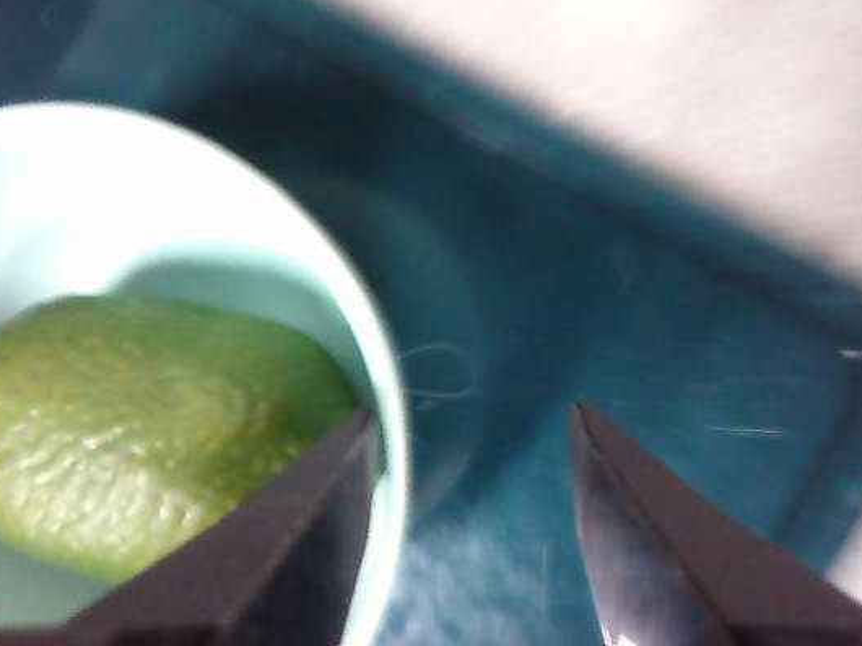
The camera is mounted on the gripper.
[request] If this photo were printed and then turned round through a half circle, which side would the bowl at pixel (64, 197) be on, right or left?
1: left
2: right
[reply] 2
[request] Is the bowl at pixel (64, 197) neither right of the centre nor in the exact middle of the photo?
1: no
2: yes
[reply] 2
